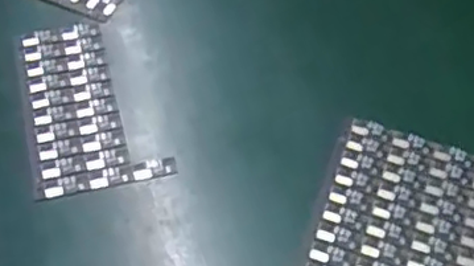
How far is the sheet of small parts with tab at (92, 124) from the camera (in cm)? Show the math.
Opposite edges: (77, 22), (109, 188)
True size ≈ 8.1 cm
Size in the image = √((109 - 77)² + (188 - 22)²) = 169 px
Focal length ≈ 760 px
Distance = focal length × true size / size in the image = 760 × 8.1 / 169 = 36.4 cm
